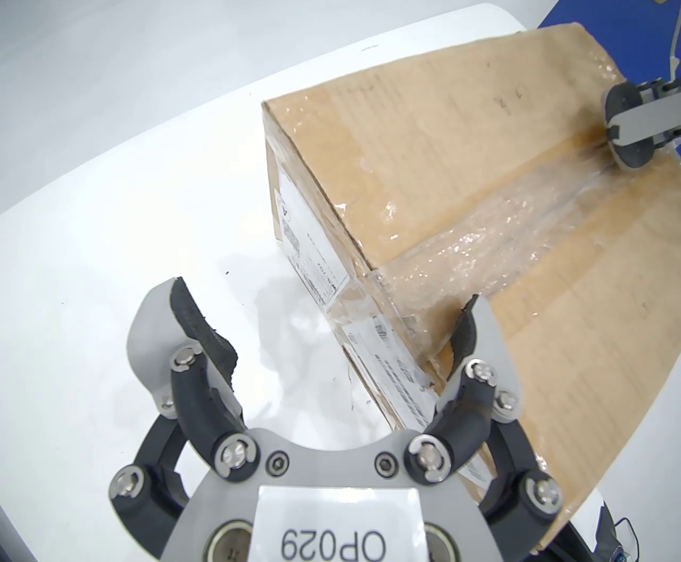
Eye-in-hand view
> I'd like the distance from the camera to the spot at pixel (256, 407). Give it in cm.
roughly 23.3 centimetres
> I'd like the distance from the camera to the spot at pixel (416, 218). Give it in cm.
roughly 12.0 centimetres
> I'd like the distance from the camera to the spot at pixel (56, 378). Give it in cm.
roughly 21.2 centimetres
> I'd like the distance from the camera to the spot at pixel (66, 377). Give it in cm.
roughly 21.4 centimetres
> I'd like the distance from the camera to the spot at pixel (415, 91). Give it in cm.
roughly 13.5 centimetres
